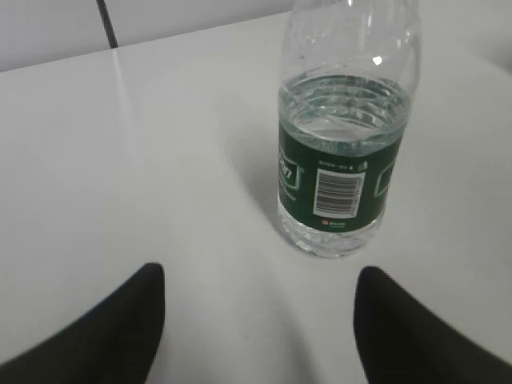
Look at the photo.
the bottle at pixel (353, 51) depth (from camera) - 16.0 inches
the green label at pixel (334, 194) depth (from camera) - 7.0 inches
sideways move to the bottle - Right: 3.8 inches
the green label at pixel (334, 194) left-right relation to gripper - Right
